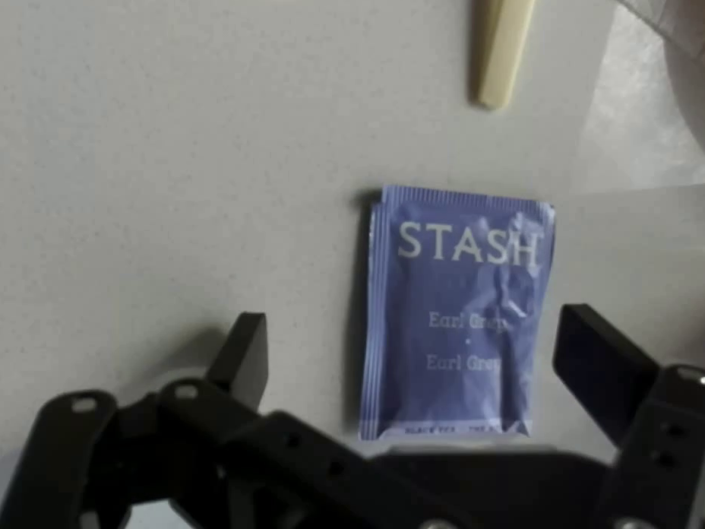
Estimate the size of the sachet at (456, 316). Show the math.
Actual size ≈ 7.6 cm
Edge pixels: (450, 435), (464, 193)
Size in the image = √((464 − 450)² + (435 − 193)²) = 242 px
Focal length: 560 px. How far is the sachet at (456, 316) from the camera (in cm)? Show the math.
Depth = focal length × actual size / size in the image = 560 × 7.6 / 242 = 17.6 cm
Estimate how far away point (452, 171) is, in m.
0.176
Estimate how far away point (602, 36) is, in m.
0.189
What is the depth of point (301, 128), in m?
0.161
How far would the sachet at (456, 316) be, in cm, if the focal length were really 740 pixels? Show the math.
Depth = focal length × actual size / size in the image = 740 × 7.6 / 242 = 23.2 cm
